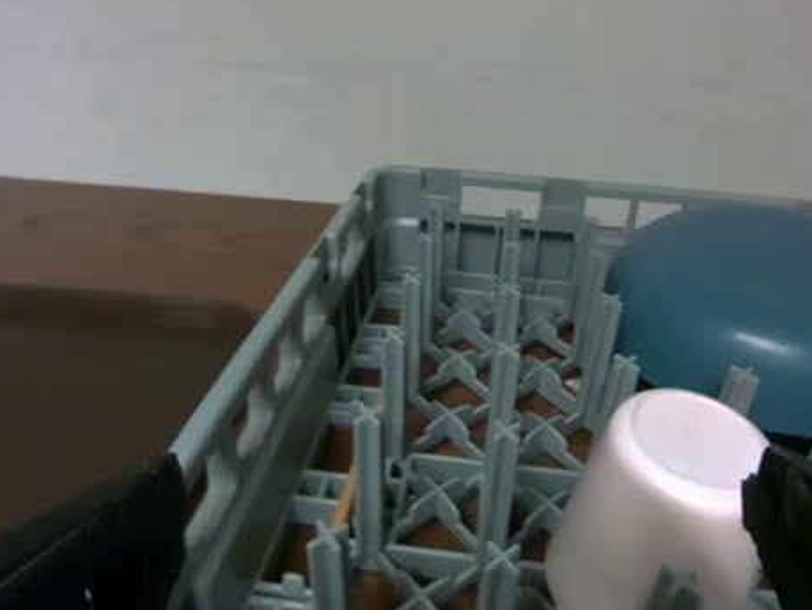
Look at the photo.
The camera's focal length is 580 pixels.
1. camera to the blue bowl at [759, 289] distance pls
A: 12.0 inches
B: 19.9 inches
A
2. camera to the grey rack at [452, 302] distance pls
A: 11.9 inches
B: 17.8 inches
B
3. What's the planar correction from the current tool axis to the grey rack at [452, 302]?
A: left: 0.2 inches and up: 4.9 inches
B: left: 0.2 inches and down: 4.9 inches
B
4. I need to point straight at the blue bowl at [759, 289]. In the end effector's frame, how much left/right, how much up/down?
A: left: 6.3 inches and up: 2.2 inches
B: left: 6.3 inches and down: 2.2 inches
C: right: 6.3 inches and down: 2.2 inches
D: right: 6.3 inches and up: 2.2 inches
C
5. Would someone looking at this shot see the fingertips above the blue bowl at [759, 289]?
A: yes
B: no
B
